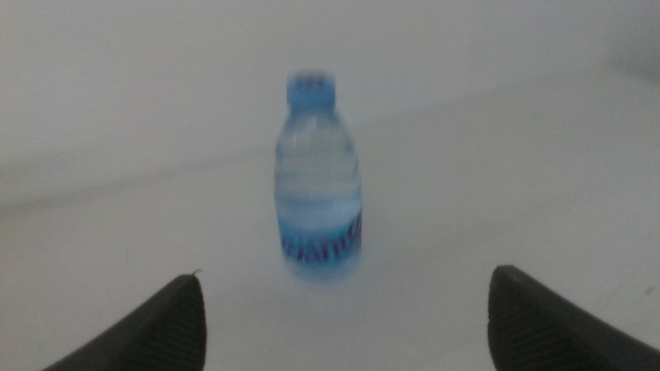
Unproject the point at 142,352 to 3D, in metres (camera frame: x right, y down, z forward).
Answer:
(-0.035, 0.030, 0.085)

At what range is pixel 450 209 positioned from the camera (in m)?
0.450

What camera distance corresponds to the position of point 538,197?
0.462 m

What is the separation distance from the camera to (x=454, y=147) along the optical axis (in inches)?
21.49

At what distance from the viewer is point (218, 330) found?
341mm

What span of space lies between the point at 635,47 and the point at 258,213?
67.8 cm

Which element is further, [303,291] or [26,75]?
[26,75]

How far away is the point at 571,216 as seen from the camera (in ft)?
1.424

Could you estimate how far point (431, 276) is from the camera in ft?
1.243

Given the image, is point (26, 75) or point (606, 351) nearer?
point (606, 351)

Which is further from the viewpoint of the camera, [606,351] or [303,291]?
[303,291]

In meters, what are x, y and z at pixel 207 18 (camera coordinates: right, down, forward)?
(-0.121, -0.162, 0.446)

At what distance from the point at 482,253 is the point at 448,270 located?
1.51 inches

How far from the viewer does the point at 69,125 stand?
1.460ft

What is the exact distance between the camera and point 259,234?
430 millimetres

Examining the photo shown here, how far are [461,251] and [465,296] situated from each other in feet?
0.166

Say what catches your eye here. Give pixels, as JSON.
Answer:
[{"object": "bottle", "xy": [318, 186]}]

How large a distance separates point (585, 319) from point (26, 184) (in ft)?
1.674
